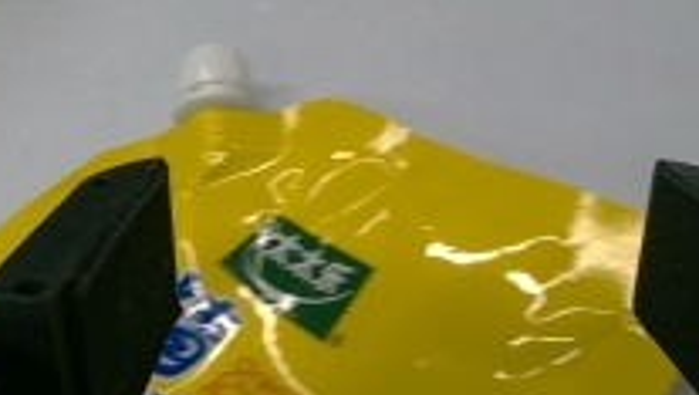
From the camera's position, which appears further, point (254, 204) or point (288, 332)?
point (254, 204)

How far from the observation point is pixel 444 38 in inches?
8.43

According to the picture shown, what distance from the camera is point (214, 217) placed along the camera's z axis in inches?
6.78

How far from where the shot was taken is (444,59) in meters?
0.209

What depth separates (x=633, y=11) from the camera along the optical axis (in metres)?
0.203

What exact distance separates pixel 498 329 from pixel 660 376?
2.9 centimetres

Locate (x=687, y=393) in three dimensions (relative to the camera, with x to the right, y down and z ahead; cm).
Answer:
(6.2, 3.6, 13.5)

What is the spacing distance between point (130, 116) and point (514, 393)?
0.480ft

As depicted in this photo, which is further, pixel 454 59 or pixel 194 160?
pixel 454 59

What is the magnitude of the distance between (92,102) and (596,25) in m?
0.155

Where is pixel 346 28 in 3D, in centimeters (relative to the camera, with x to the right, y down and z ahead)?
(-0.1, -5.3, 22.8)

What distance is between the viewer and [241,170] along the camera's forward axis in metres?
0.179

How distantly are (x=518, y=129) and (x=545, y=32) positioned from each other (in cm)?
3.8

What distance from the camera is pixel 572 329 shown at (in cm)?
13.9

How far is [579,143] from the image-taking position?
0.178 m

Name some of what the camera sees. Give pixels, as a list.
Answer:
- pouch (390,349)

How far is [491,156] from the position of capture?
18.1 centimetres

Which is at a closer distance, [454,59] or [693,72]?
[693,72]
